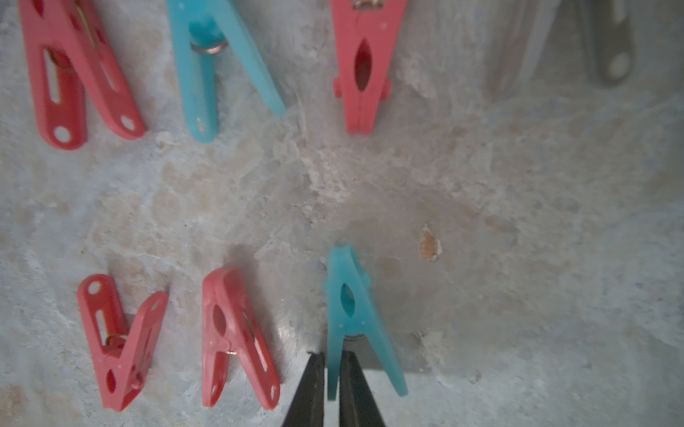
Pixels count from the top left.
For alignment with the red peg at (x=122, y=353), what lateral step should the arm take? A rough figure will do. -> Left by 8 centimeters
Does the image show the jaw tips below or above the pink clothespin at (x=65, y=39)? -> Below
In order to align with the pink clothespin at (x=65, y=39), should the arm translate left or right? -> Left
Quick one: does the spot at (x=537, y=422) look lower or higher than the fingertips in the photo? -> Lower
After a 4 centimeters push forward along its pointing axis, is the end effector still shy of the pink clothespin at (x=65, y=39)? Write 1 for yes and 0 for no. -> 0
